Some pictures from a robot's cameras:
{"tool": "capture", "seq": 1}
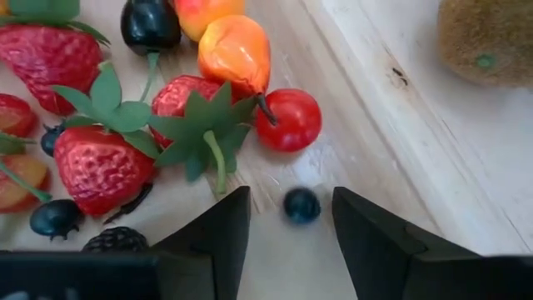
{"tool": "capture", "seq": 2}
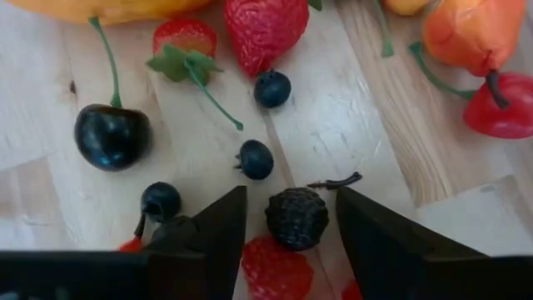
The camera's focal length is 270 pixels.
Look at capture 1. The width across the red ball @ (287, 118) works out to 1.0 inches.
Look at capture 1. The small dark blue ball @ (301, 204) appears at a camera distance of 4.2 inches.
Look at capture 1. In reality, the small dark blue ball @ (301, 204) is 0.6 inches wide.
